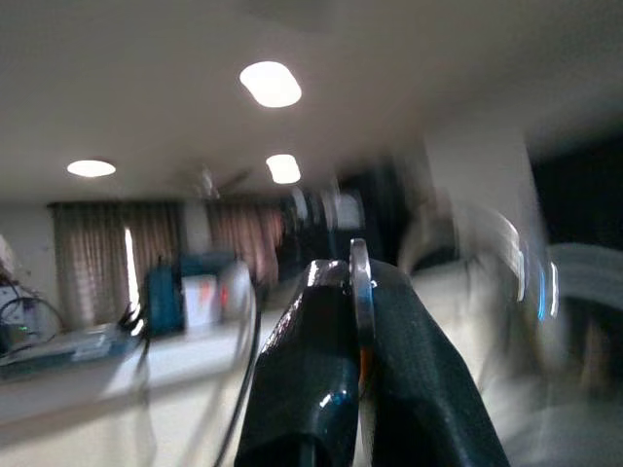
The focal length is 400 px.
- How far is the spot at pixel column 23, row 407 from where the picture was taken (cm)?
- Close to 35.8 cm.
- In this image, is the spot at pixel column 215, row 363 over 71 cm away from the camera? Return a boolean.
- False
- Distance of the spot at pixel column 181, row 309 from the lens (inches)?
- The camera is 19.8 in from the spot at pixel column 181, row 309.
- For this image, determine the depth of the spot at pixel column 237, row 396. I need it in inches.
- Its depth is about 18.9 in.
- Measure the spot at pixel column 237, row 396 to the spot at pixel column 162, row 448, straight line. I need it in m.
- It comes to 0.096 m.
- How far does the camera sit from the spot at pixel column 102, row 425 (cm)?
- 40.2 cm, roughly.
